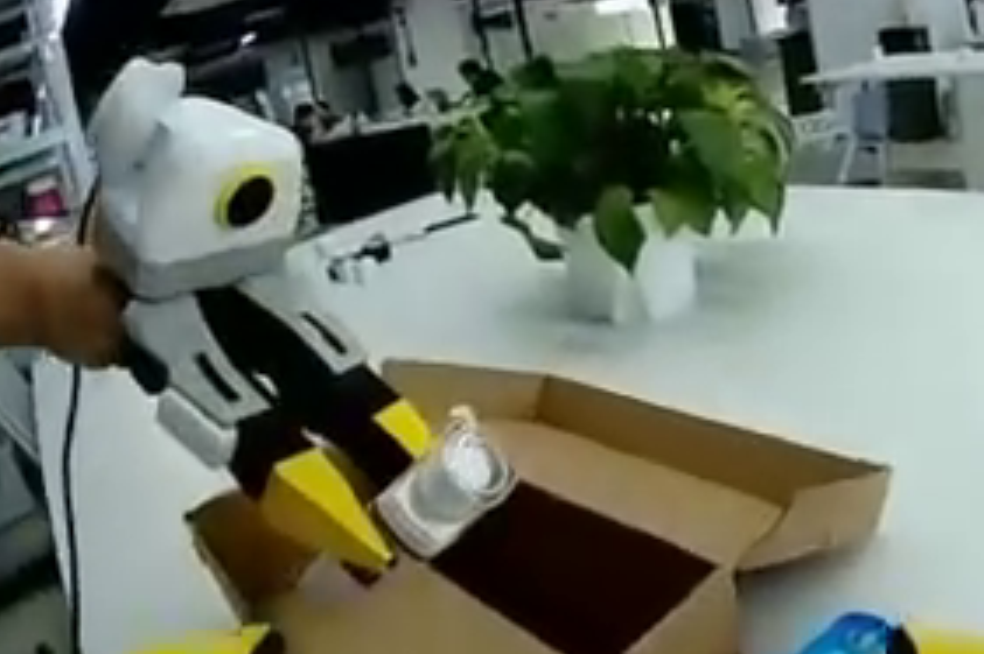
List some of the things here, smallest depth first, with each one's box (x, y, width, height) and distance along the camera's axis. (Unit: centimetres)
- green potted plant: [434, 49, 357, 273], 69.4 cm
- computer monitor: [305, 122, 129, 105], 302.7 cm
- computer monitor: [329, 28, 67, 42], 582.7 cm

